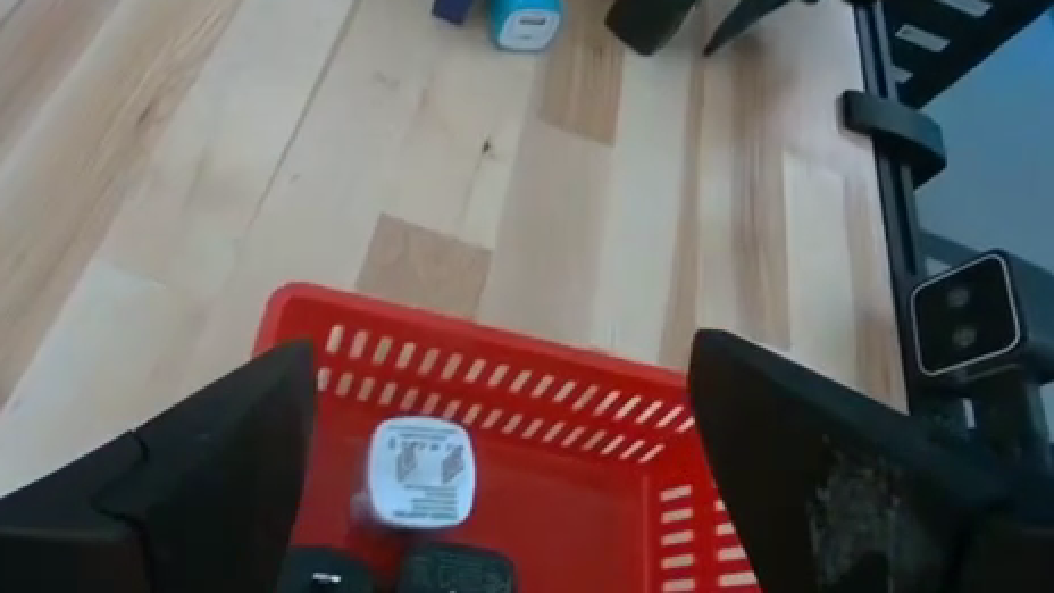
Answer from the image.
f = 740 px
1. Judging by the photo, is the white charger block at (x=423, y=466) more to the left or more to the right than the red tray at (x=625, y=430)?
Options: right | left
left
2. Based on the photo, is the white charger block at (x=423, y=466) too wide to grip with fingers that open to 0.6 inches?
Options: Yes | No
Yes
